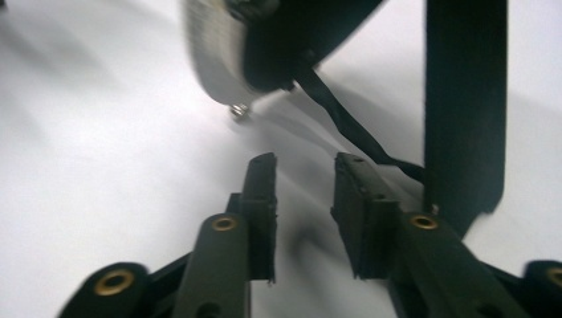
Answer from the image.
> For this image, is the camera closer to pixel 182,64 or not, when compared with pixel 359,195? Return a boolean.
false
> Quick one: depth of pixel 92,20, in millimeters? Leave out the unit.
214
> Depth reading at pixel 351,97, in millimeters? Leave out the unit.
175
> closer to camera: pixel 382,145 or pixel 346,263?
pixel 346,263
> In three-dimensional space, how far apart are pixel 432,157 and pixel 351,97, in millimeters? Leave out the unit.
96
